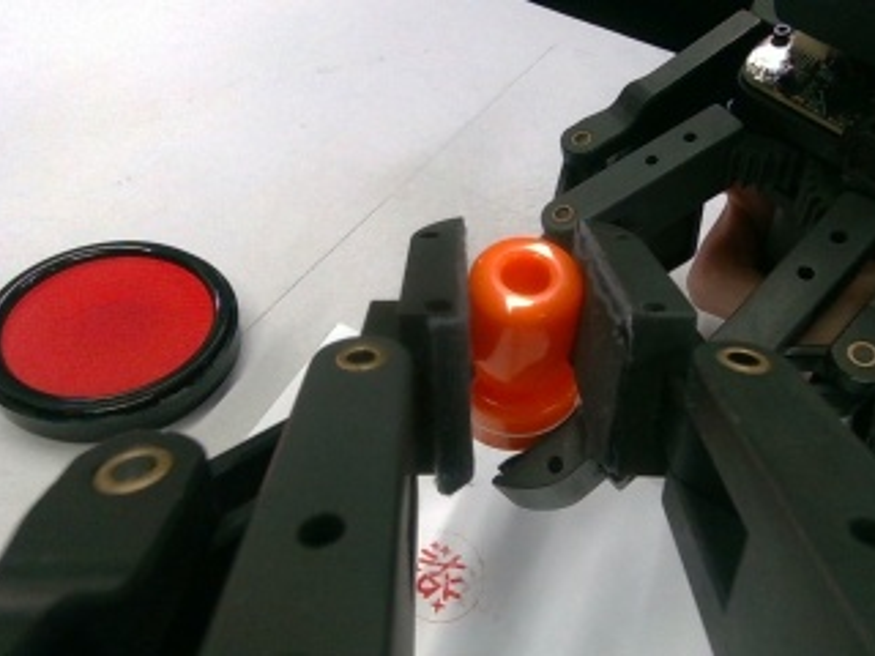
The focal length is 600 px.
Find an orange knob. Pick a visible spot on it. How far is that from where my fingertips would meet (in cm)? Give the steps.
Where the fingertips would meet: pixel (504, 302), depth ≈ 10.8 cm
Orange knob: pixel (523, 271), depth ≈ 9.9 cm
Ahead = object depth − fingertip depth = 9.9 − 10.8 = -0.9 cm
Right of the fingertips ≈ 0.3 cm
Down from the fingertips ≈ -0.5 cm
Straight-line distance = √(ahead² + right² + down²) = √((-0.9)² + 0.3² + (-0.5)²) = 1.1 cm
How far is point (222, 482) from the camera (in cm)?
7.0
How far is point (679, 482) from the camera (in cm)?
7.9
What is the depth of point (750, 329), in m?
0.108
